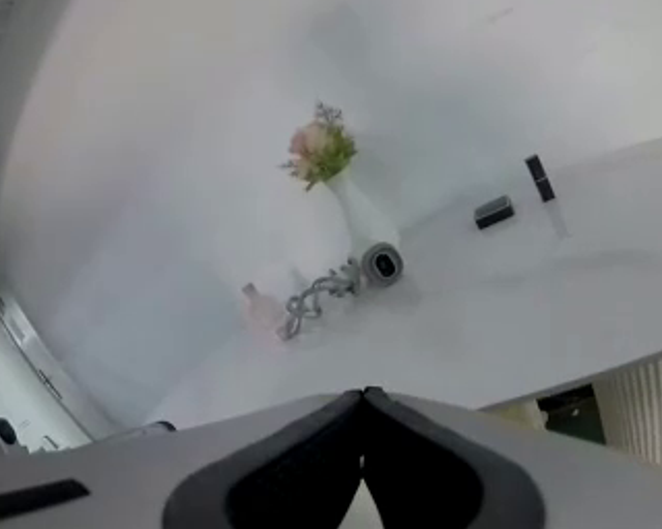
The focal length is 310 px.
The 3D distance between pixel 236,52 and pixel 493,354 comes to 82.0 centimeters.
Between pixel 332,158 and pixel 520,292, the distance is 40.4 centimeters.
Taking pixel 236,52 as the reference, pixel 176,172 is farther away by 20.5 centimeters.
